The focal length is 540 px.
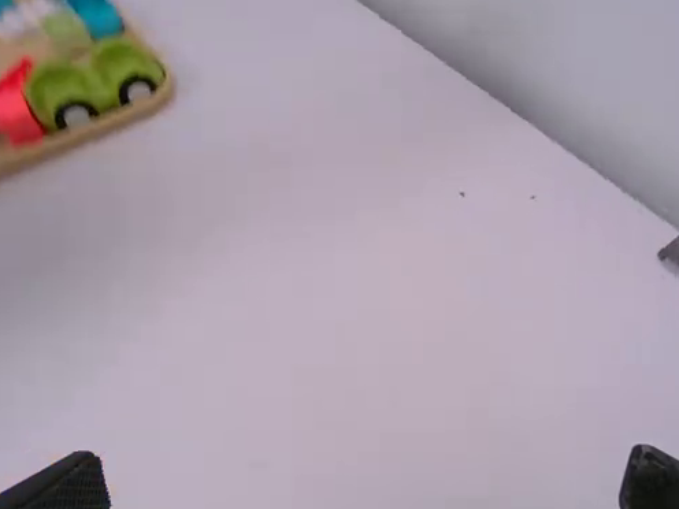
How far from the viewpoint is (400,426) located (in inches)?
10.51

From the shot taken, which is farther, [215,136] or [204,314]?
[215,136]

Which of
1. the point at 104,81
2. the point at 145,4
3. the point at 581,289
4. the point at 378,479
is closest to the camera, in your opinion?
the point at 378,479

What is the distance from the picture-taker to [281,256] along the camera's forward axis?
337 millimetres

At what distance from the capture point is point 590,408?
0.876ft

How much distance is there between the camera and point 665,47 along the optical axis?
1.041ft

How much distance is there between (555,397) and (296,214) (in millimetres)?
193

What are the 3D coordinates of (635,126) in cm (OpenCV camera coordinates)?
(19.9, -8.6, 35.6)

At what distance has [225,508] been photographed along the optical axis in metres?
0.247

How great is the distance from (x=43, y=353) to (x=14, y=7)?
0.368m

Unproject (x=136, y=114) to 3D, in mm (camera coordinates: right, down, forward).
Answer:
(-154, -106, 418)

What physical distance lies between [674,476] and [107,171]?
0.392 meters

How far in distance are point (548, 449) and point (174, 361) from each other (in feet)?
0.660

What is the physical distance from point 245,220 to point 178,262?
5.0 cm

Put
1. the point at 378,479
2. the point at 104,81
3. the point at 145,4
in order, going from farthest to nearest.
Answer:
1. the point at 145,4
2. the point at 104,81
3. the point at 378,479

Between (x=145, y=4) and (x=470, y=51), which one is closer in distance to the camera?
(x=470, y=51)

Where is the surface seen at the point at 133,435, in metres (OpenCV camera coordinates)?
(-0.105, 0.092, 0.271)

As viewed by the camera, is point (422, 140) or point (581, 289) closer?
point (581, 289)

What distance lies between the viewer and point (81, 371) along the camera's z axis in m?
0.295

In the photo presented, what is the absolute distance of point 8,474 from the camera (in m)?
0.263

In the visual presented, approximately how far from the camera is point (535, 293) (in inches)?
12.26

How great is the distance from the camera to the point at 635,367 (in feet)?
0.918

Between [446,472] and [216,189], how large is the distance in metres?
0.236
